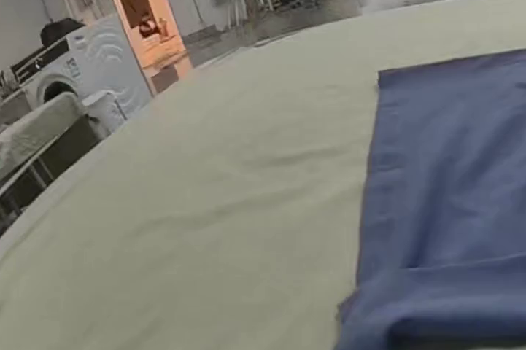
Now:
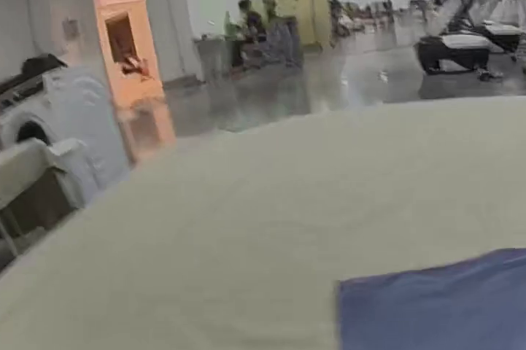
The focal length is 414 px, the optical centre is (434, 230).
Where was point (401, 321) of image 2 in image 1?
[424, 120]
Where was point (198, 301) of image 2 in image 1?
[232, 144]
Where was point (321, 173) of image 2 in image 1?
[346, 51]
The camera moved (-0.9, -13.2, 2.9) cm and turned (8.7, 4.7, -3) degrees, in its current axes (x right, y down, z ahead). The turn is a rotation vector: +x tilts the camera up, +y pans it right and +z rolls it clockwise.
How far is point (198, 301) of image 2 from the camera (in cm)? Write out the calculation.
Match in image 1: (232, 144)
Lens distortion: too large to triangulate
Depth by eye ≈ 42.2 cm
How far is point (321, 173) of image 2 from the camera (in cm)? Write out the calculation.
Match in image 1: (346, 51)
Lens distortion: too large to triangulate
Depth by eye ≈ 71.5 cm
